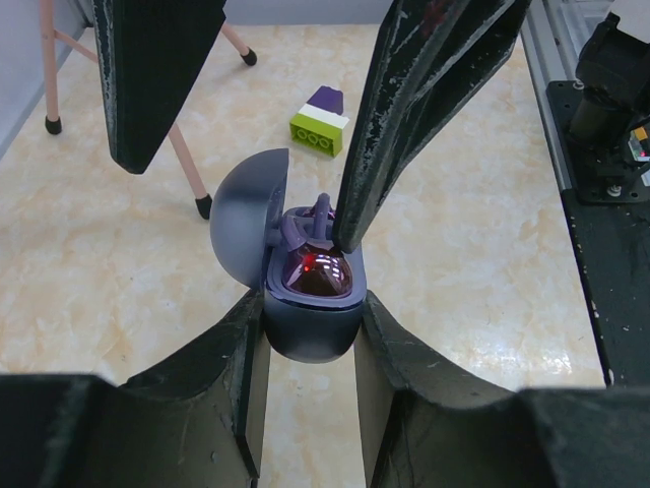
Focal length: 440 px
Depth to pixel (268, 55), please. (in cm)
66.0
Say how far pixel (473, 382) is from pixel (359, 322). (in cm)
4.3
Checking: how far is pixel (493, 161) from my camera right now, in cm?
52.5
